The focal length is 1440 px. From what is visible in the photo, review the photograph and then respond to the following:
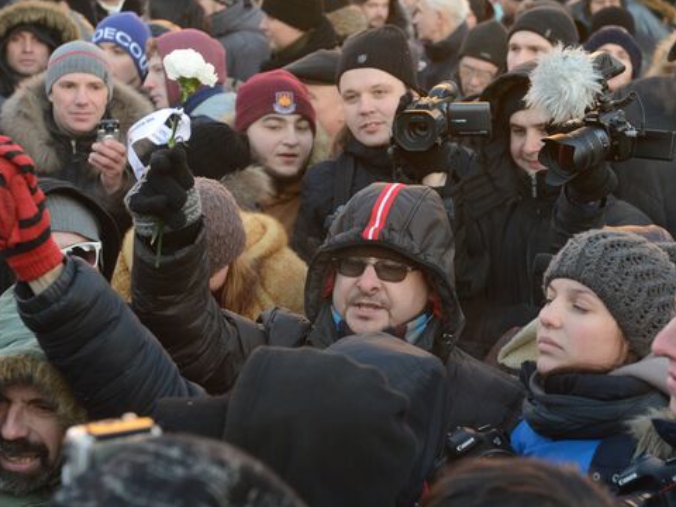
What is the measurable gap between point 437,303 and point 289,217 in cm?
191

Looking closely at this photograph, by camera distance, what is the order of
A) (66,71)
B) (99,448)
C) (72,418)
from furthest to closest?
1. (66,71)
2. (72,418)
3. (99,448)

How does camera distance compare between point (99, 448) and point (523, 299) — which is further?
point (523, 299)

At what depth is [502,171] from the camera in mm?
5443

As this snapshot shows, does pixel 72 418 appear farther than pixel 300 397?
Yes

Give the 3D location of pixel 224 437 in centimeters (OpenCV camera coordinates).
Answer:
(-19, 31, 241)

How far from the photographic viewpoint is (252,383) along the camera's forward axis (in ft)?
7.96

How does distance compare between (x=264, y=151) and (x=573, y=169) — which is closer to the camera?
(x=573, y=169)

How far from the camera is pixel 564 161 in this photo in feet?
15.1

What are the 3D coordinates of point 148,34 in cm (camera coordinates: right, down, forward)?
(-104, -120, 795)

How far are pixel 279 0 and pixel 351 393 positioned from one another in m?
5.61

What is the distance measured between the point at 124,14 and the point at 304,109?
6.67 ft

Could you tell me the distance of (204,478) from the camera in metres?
1.54

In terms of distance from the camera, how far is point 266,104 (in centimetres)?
623

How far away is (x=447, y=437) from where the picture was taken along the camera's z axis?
139 inches

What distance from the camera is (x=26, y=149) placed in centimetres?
645

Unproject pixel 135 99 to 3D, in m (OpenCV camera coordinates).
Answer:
(-0.94, -0.72, 6.74)

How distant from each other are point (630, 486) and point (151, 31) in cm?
648

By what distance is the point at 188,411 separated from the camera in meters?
2.54

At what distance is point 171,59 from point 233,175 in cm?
193

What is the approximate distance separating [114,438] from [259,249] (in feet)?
11.0

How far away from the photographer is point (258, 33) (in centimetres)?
943

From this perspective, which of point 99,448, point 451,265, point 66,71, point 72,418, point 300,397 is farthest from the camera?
point 66,71
